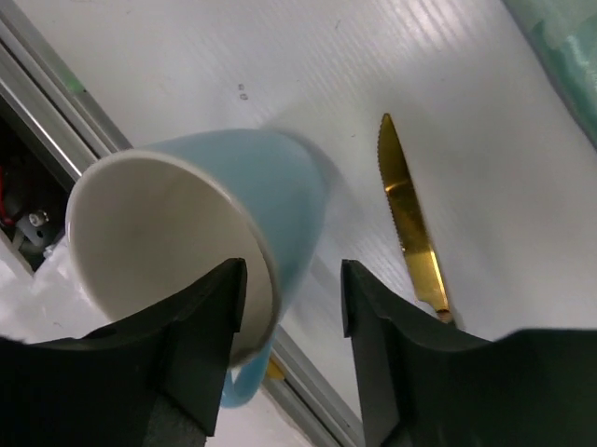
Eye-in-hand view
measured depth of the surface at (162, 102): 0.215 metres.
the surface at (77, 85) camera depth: 0.229 metres.
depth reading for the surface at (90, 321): 0.305 metres.
